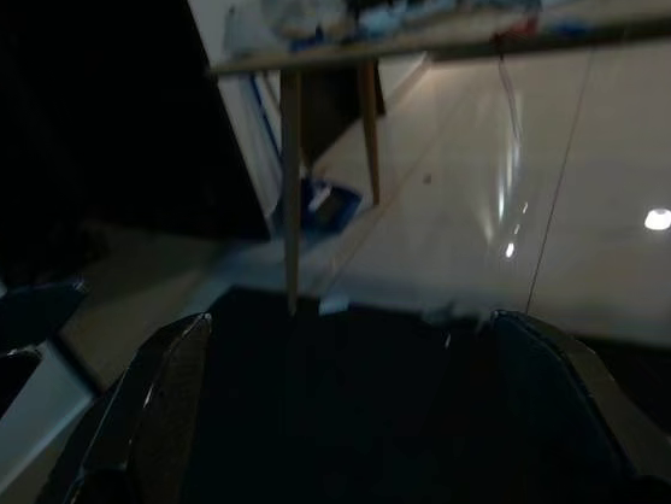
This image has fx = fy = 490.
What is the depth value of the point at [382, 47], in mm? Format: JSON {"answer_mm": 874}
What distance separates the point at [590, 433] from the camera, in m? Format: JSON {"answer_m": 0.074}
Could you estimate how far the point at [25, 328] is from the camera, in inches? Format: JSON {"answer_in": 8.2}
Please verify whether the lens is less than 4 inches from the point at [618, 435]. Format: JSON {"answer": true}
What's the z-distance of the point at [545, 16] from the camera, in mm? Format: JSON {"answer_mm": 764}
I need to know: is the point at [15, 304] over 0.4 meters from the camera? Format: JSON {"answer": false}
